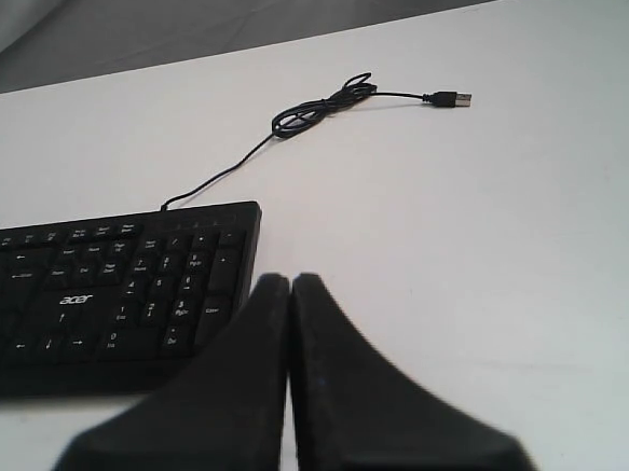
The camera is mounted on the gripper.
Prompt: How far would the fingers have to move in a straight line to touch the keyboard at (100,304), in millimeters? Roughly is fine.
Response: Approximately 250 mm

